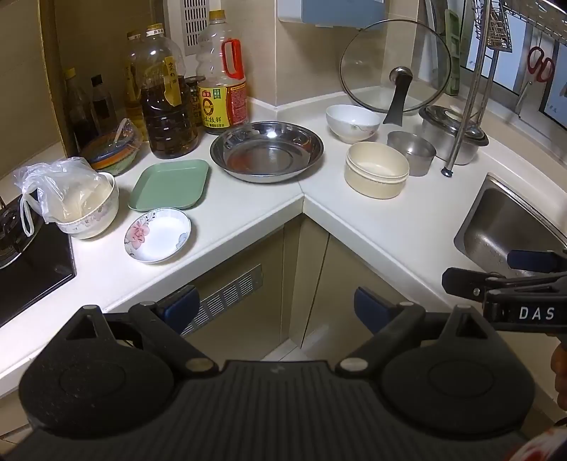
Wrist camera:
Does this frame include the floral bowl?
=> yep
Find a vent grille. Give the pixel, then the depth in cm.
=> x=227, y=294, 49.3 centimetres
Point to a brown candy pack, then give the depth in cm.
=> This image doesn't seem to have a brown candy pack in it.
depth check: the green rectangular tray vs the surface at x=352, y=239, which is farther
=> the green rectangular tray
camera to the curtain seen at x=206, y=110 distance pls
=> I can't see the curtain here.
